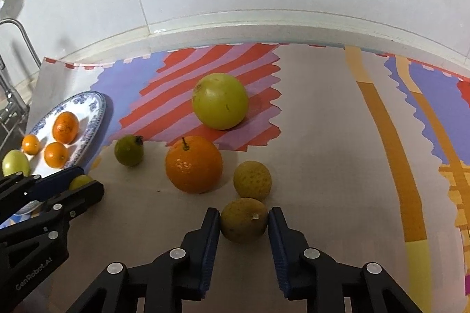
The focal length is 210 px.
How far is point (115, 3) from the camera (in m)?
0.241
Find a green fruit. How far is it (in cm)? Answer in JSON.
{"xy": [220, 99], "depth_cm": 16.1}
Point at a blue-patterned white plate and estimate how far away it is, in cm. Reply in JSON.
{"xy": [88, 105], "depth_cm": 24.3}
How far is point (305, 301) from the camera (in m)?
0.102
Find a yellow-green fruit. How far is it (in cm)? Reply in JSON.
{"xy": [243, 220], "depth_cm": 11.0}
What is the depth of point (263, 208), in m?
0.116
